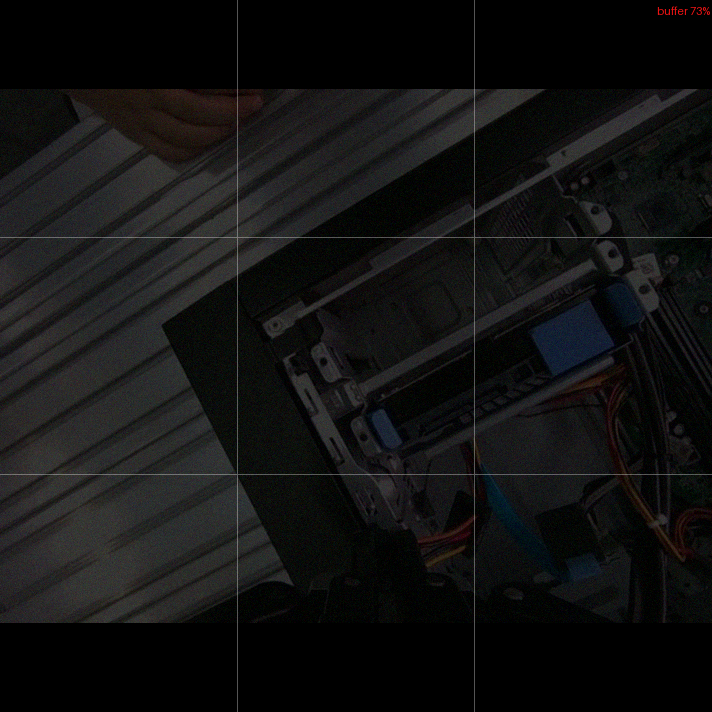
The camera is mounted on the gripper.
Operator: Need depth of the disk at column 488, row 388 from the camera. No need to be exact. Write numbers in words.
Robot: Eighteen centimetres
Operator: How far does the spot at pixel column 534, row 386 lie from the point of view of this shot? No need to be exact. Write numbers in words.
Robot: Eighteen centimetres
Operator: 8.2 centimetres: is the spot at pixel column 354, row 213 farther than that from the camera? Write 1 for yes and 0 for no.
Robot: 1
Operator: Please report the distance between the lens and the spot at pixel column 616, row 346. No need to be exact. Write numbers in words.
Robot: Eighteen centimetres
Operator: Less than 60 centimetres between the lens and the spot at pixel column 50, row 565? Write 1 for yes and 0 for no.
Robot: 1
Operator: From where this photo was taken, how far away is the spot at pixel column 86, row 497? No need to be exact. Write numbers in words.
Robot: Thirty-eight centimetres
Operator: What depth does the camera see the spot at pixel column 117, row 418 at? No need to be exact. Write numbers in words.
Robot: Thirty-seven centimetres
